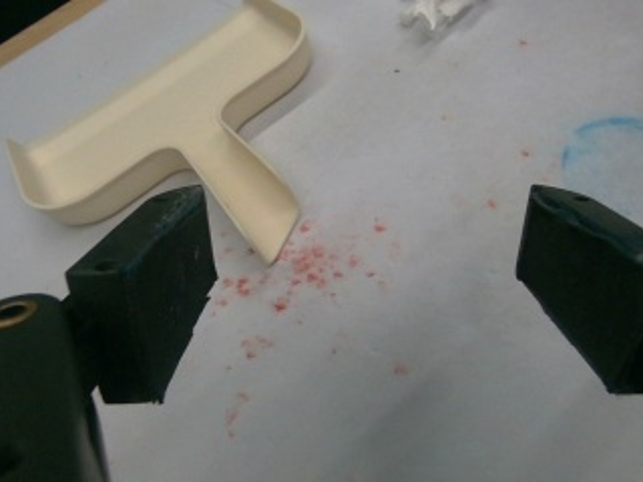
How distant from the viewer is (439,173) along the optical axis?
186 mm

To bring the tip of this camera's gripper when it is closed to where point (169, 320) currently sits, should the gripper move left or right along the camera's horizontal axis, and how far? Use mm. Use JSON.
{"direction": "left", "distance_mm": 40}

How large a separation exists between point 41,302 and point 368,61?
0.209 metres

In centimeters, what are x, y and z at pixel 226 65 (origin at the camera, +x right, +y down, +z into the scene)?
(-5.8, -10.8, 27.1)

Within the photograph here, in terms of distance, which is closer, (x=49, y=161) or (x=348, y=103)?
(x=348, y=103)

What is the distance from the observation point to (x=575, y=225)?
84mm

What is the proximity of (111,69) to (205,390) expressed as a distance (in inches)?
9.65

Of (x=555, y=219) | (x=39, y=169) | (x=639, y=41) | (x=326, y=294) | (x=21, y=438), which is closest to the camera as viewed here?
(x=21, y=438)

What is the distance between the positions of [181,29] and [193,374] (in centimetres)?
24.8

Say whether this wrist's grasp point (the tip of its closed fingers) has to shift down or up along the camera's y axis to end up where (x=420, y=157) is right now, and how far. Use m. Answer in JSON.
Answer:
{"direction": "up", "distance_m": 0.033}

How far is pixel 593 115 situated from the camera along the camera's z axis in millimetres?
180

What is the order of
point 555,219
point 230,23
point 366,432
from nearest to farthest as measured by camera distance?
point 555,219, point 366,432, point 230,23

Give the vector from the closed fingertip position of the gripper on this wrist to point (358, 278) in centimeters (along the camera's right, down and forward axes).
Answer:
(0.4, 1.9, 6.4)

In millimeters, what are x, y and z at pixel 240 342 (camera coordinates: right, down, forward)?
(-31, 39, 171)

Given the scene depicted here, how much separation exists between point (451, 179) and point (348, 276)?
6.1 cm

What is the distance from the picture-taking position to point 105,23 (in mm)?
345

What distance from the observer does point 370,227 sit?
181mm

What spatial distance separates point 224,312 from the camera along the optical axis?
0.590 feet

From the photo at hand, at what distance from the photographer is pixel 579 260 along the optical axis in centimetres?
8.4

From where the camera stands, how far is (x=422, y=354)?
149mm

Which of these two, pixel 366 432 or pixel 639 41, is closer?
pixel 366 432

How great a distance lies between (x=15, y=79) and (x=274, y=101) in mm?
226

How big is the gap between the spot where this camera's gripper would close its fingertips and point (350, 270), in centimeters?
6.9

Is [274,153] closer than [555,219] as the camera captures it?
No

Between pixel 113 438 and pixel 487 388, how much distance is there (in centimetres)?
13.5

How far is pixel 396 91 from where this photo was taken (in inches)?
8.65

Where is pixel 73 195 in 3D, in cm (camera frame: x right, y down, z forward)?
(-13.5, -2.5, 24.4)
